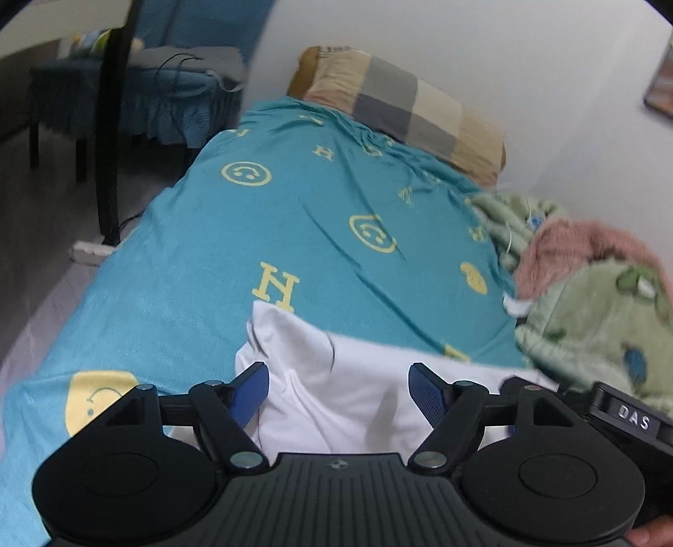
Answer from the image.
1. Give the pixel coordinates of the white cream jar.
Not visible
